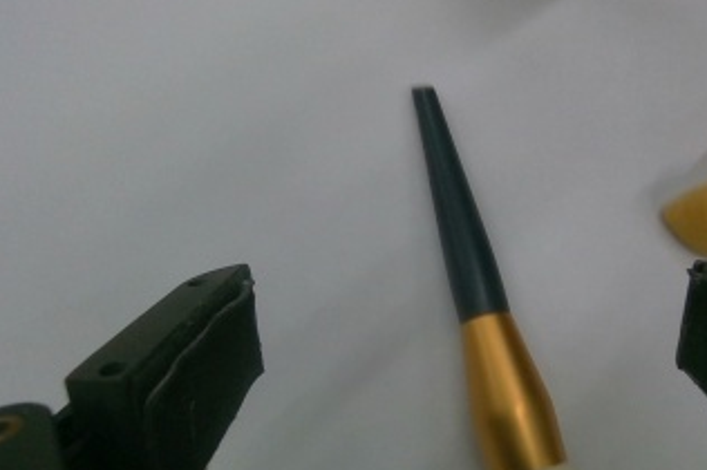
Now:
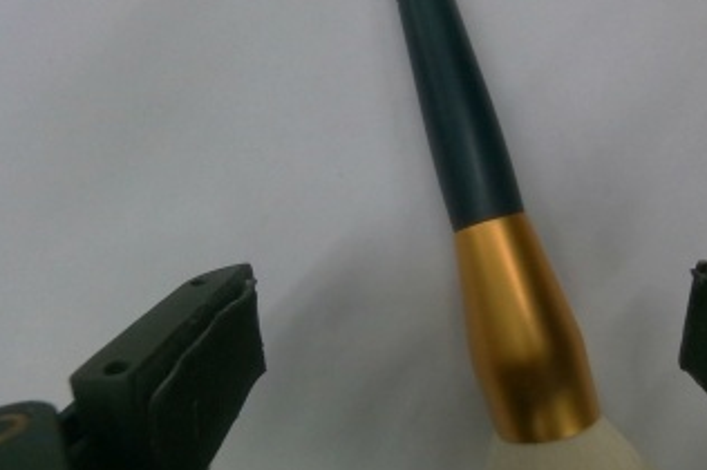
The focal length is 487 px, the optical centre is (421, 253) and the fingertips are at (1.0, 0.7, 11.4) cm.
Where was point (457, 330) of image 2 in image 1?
[456, 405]
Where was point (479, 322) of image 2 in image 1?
[478, 387]
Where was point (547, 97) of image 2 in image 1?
[524, 241]
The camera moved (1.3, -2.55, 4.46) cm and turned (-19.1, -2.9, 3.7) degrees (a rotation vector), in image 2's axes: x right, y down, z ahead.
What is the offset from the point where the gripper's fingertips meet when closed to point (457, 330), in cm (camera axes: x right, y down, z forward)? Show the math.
In image 1: (456, 405)
Lens distortion: small
Corrected for the turn = (456, 405) rotated by (19.1, 2.9, -3.7) degrees = (483, 235)
Shift in y = 235 - 330 = -95 px
Pixels from centre = 235 - 253 = -18 px
Depth = (focal length * move down - pixels from centre * move ahead) / shift = (487 * (-2.55) - (-18) * 4.46) / (-95) = (-1241.85 - (-80.28)) / (-95) = -1161.57 / (-95) = 12.2 cm
Right of the camera = (x - centre x) * depth / focal length = (457 - 421) * 12.2 / 487 = 0.9 cm
Down from the camera = (y - centre y) * depth / focal length = (330 - 253) * 12.2 / 487 = 1.9 cm
Offset = (right, down, depth) - fingertips = (0.9, 1.9, 12.2) - (1.0, 0.7, 11.4) = (-0.1, 1.2, 0.8) cm
If I closed now, would that point be between the fingertips? maybe
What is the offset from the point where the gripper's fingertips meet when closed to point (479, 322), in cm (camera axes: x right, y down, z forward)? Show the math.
In image 1: (478, 387)
Lens distortion: small
Corrected for the turn = (478, 387) rotated by (19.1, 2.9, -3.7) degrees = (504, 217)
Shift in y = 217 - 322 = -105 px
Pixels from centre = 217 - 253 = -36 px
Depth = (focal length * move down - pixels from centre * move ahead) / shift = (487 * (-2.55) - (-36) * 4.46) / (-105) = (-1241.85 - (-160.56)) / (-105) = -1081.29 / (-105) = 10.3 cm
Right of the camera = (x - centre x) * depth / focal length = (479 - 421) * 10.3 / 487 = 1.2 cm
Down from the camera = (y - centre y) * depth / focal length = (322 - 253) * 10.3 / 487 = 1.5 cm
Offset = (right, down, depth) - fingertips = (1.2, 1.5, 10.3) - (1.0, 0.7, 11.4) = (0.2, 0.8, -1.1) cm
If I closed now, would that point be between the fingertips? yes
